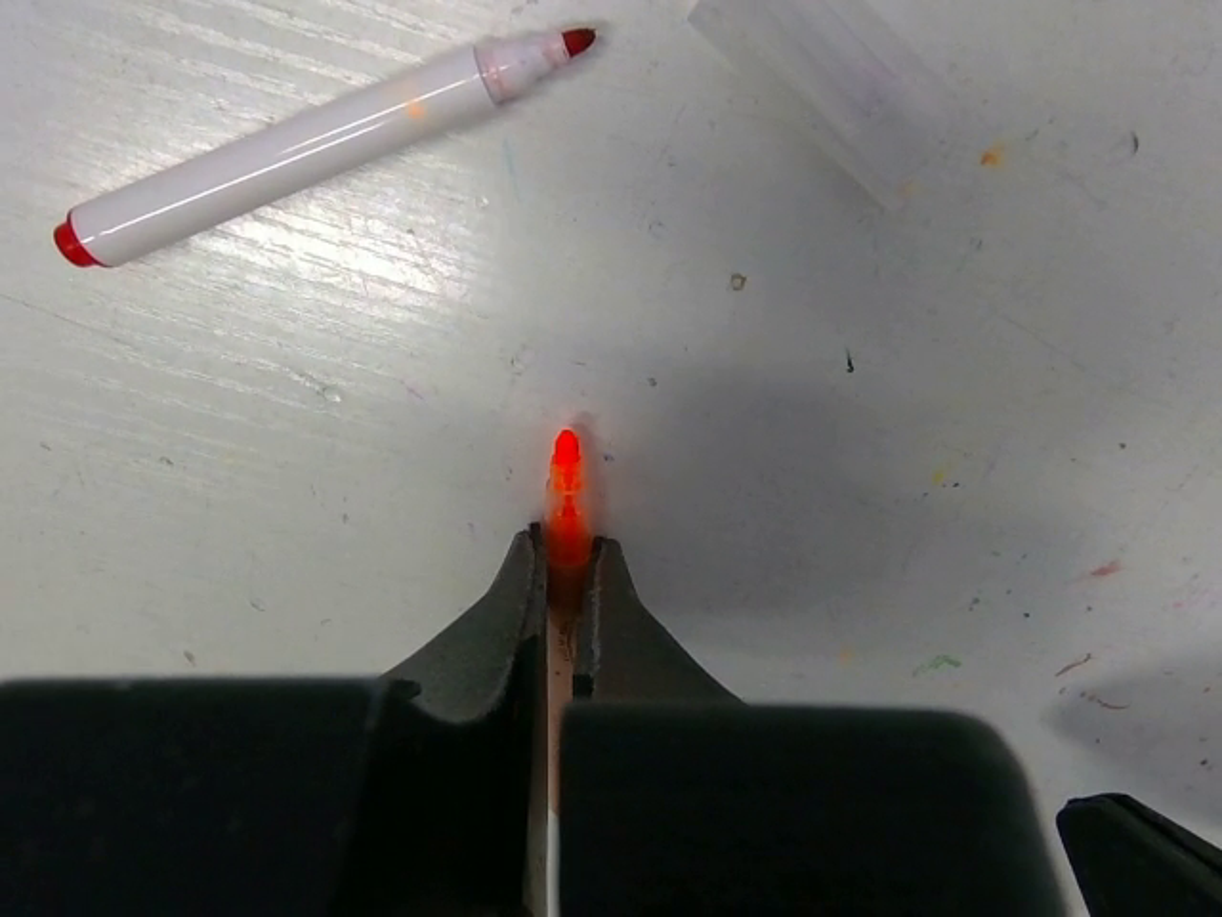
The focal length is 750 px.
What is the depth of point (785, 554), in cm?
15.4
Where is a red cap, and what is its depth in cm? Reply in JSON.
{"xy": [69, 247], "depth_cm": 11.3}
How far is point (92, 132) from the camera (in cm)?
11.3
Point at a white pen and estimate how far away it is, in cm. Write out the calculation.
Position in the image: (443, 94)
Edges: (61, 250), (593, 32)
Size in the image = √((593 - 61)² + (250 - 32)²) = 575 px
True size ≈ 8.7 cm
Distance = focal length · true size / size in the image = 750 · 8.7 / 575 = 11.3 cm
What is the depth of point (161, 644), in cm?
16.4
